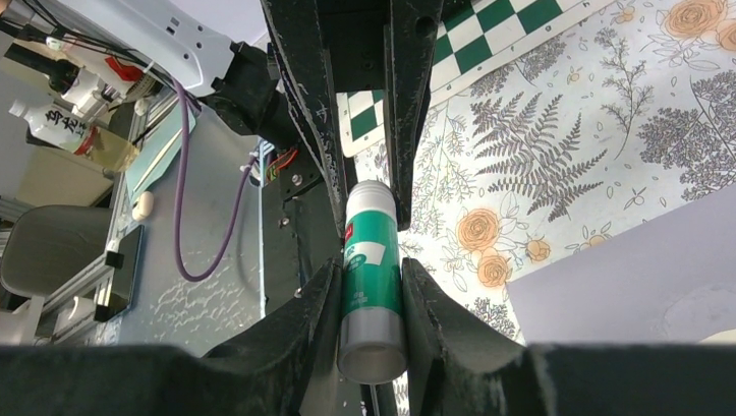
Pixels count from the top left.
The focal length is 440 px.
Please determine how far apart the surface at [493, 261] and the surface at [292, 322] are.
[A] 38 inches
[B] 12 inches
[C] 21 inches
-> [B] 12 inches
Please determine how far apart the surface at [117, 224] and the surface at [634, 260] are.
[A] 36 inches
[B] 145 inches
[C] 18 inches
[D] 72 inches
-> [A] 36 inches
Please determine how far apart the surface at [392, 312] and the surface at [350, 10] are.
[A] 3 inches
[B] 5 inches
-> [B] 5 inches
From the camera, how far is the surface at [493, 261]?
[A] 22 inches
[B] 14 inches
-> [B] 14 inches
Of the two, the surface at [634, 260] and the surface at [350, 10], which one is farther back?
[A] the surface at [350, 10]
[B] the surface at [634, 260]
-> [B] the surface at [634, 260]
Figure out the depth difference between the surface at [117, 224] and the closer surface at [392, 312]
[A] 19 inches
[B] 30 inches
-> [B] 30 inches
